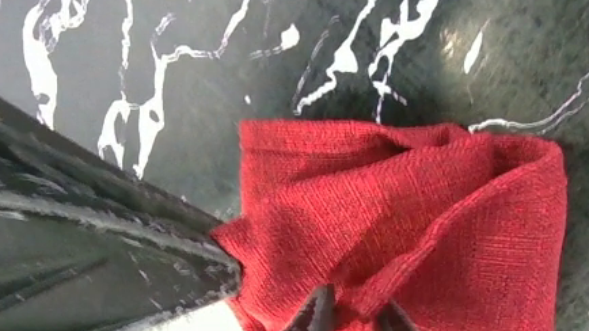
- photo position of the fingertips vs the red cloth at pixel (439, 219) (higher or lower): lower
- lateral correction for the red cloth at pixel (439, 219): right
